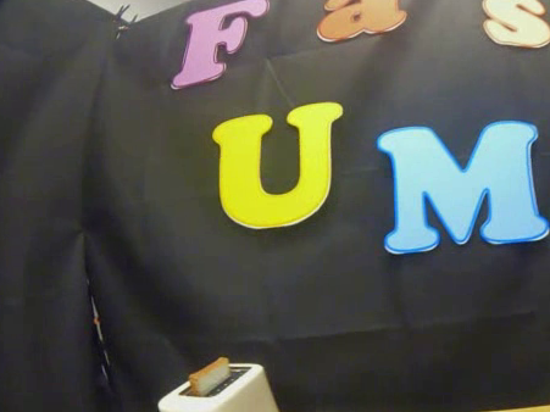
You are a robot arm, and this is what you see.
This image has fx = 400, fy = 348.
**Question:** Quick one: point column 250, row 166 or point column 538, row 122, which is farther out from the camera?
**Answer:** Point column 250, row 166.

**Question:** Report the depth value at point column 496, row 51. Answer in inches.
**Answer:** Approx. 30.8 inches.

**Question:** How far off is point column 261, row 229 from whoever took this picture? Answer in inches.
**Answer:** Approx. 36.2 inches.

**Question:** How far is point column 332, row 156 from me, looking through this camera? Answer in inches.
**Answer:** Approx. 34.6 inches.

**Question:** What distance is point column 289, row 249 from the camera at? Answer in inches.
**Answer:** Approx. 34.8 inches.

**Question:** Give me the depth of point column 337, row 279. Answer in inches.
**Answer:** Approx. 32.7 inches.

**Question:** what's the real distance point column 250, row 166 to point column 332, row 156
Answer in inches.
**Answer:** Approx. 7.9 inches.

